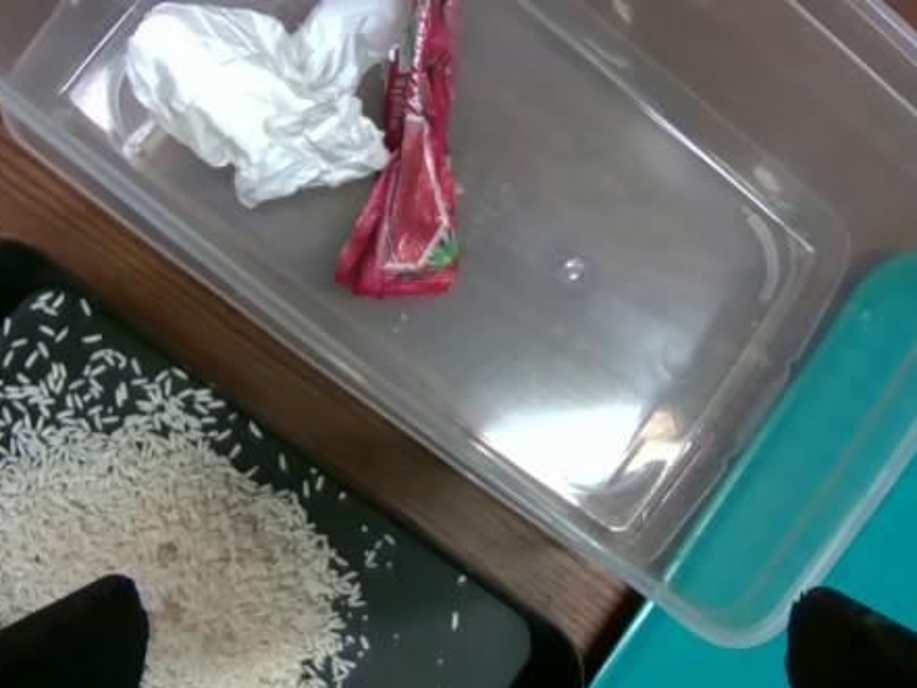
Q1. Find the gripper-frame vertical offset from the pointing axis to the black tray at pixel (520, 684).
A1. Down by 16.5 cm

Q2. Quick check: fingertips to the red wrapper, along the approach axis, how far?
A2. 18.0 cm

Q3. Which way, and how far, should the hand shift sideways to be centered on the red wrapper?
A3. Left by 2.6 cm

Q4. The white tissue is the target. How far do I shift sideways and vertically to align?
A4. Left by 7.4 cm and up by 6.1 cm

Q5. What forward distance along the gripper's axis separates the fingertips from the black tray?
A5. 12.3 cm

Q6. Is the white tissue still farther away than 23 cm along the line the tool tip is pointing?
A6. No

Q7. Which direction and how far sideways to align the fingertips with the black tray?
A7. Right by 2.1 cm

